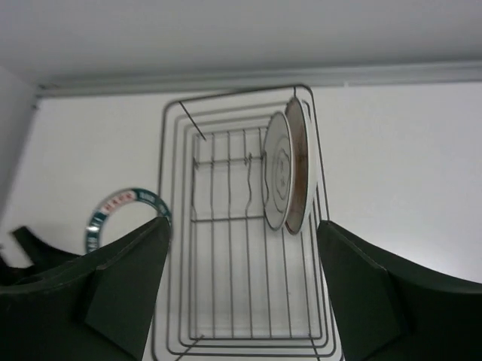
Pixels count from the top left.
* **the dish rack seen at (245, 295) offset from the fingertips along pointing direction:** 10 cm
